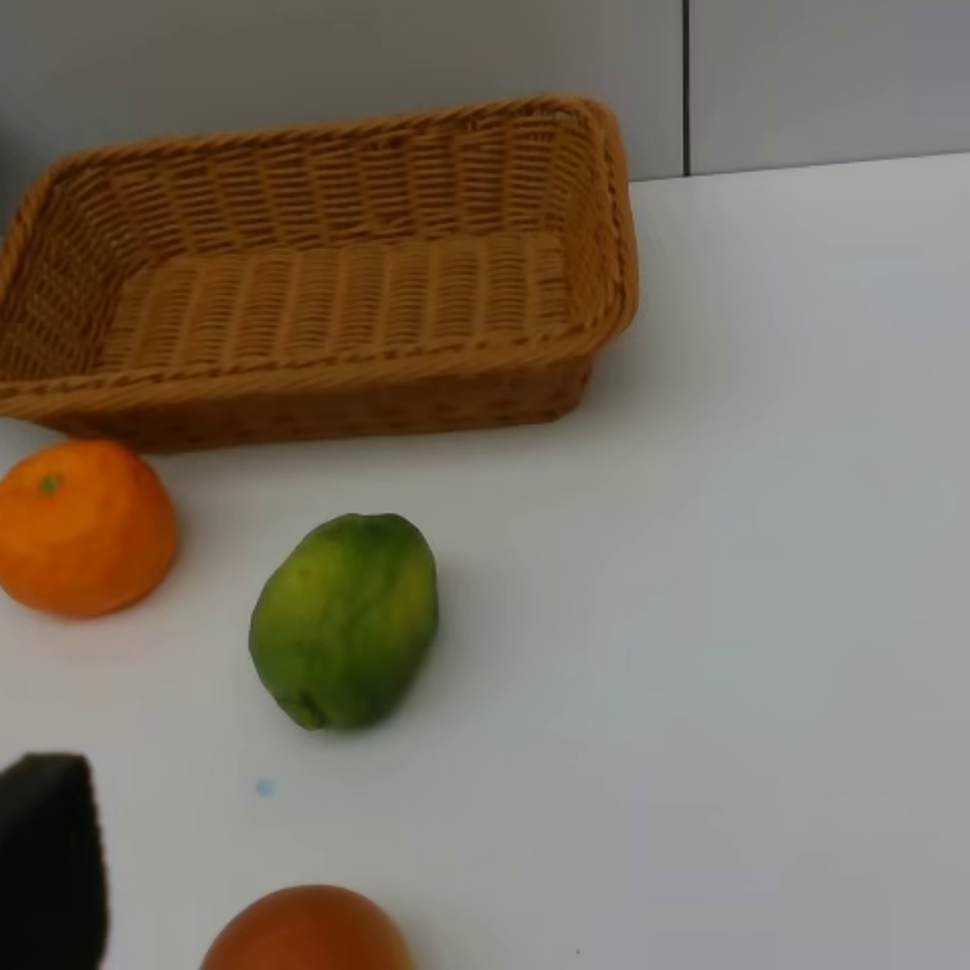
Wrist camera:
how far up or down should you move the gripper, in its own frame, to line up on the red-orange fruit at <304, 930>? Answer in a sentence.
It's 176 mm down.
Does the red-orange fruit at <304, 930> lie on the left-hand or right-hand side of the gripper? Tell me briefly.
From what I can see, left.
fingertips to the red-orange fruit at <304, 930>, forward component along the gripper's axis only? Tell me briefly.
176 mm.
